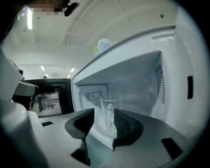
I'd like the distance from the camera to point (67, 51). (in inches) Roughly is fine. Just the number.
76
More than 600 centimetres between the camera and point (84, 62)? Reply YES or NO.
NO.
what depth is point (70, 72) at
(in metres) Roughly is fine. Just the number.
4.94
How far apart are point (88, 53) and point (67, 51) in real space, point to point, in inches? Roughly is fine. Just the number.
48
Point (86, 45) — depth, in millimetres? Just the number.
2419
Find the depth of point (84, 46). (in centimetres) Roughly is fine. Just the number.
243
